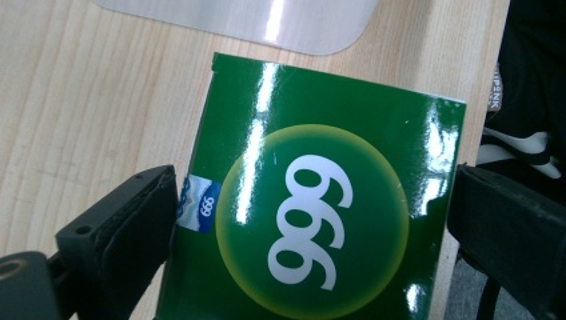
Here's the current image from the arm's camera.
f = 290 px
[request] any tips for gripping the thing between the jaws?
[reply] grip opposite sides, squeeze gently
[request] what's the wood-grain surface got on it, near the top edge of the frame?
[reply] a flat grey piece with rounded corners
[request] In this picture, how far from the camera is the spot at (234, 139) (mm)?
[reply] about 84 millimeters
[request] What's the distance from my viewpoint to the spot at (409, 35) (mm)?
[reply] about 159 millimeters
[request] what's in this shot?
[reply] A glossy green box with 999 printed in white on a lighter green circle sits between two black gripper fingers, over a light wood-grain surface.
